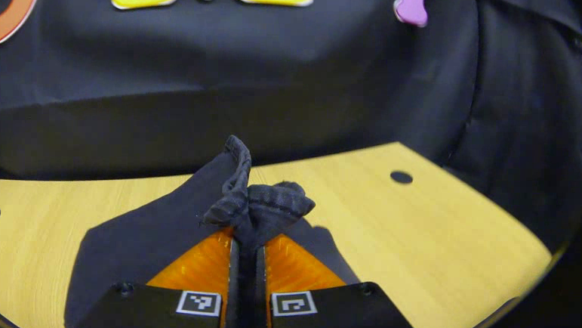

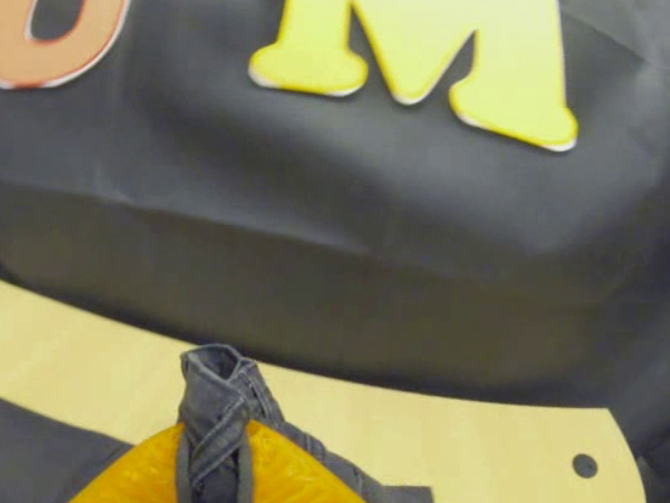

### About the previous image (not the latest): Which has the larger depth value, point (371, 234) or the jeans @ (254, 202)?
Point (371, 234)

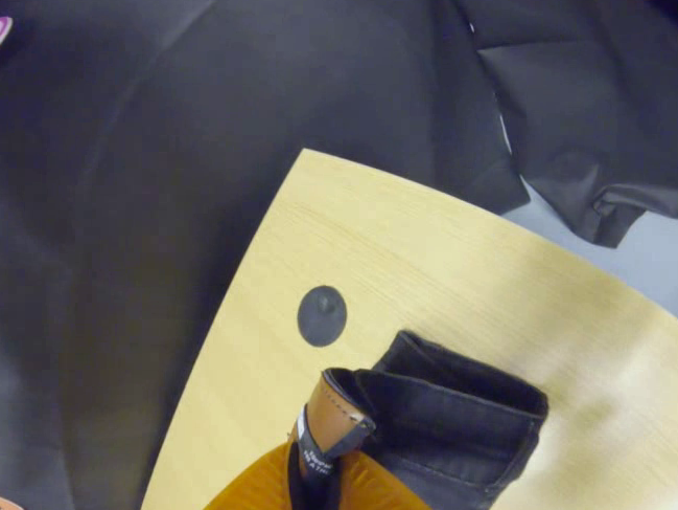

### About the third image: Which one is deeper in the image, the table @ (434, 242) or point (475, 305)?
The table @ (434, 242)

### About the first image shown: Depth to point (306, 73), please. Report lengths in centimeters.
40.4 centimetres

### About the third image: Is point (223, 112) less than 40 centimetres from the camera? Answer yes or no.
Yes

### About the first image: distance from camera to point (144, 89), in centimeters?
31.0 centimetres

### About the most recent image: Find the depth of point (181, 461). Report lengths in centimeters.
39.3 centimetres

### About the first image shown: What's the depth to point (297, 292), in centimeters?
7.7 centimetres

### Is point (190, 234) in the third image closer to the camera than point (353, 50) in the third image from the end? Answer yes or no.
Yes

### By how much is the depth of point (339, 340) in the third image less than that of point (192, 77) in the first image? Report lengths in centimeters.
5.8 centimetres

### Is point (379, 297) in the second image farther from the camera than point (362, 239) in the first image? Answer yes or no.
Yes

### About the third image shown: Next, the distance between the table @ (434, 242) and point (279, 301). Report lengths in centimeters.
17.2 centimetres

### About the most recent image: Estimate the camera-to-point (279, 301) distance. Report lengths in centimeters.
33.4 centimetres

